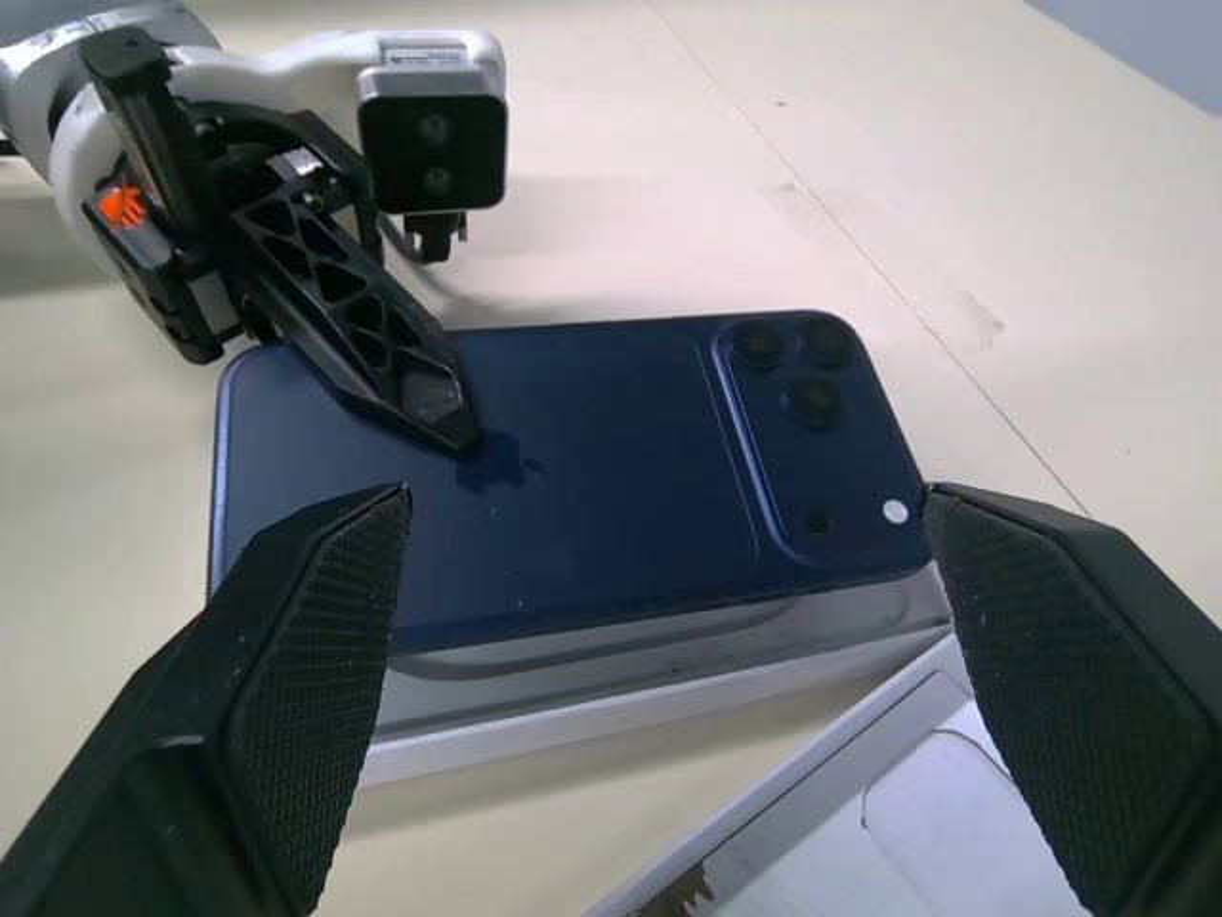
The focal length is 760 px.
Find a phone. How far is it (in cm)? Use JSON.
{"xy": [673, 467], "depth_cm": 18.1}
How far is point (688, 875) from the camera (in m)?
0.16
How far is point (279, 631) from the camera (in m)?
0.06
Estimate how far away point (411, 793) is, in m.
0.17
